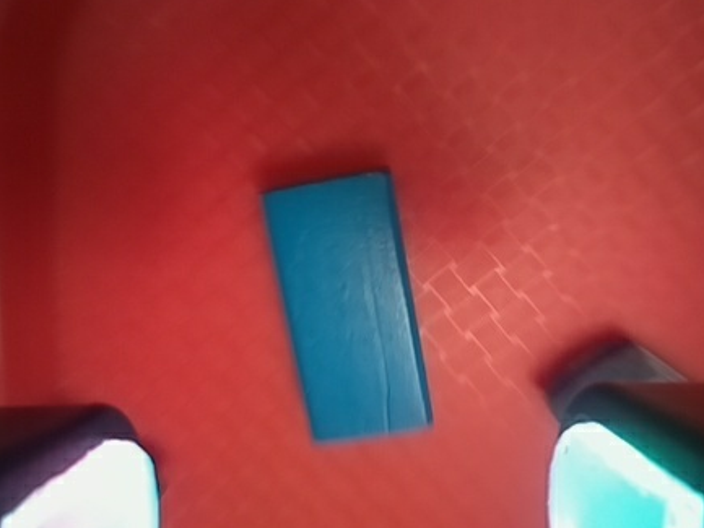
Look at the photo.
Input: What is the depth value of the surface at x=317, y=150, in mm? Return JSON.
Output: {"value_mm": 146}
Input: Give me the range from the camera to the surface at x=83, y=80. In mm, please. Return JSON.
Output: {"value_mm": 137}
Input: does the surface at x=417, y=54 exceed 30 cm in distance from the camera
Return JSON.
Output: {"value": false}
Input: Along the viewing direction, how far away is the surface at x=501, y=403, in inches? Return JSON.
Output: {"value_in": 6.5}
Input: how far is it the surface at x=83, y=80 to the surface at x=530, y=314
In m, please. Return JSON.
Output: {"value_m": 0.142}
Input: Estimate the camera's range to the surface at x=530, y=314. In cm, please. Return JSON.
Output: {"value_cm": 16.0}
